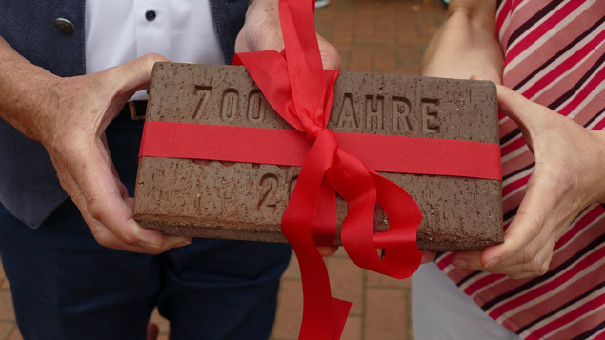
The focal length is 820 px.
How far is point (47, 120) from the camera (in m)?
0.581
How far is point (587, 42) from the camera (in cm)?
57.0
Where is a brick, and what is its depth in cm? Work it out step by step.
Pixel: (272, 186)
Edge pixels: (140, 160), (497, 140)
Span in pixels = sqrt((497 - 140)**2 + (160 - 140)**2) = 358 px
Physical span ~ 23.5 cm
Depth = focal length * physical span / span in pixels = 820 * 23.5 / 358 = 53.8 cm
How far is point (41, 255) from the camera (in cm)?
69.4
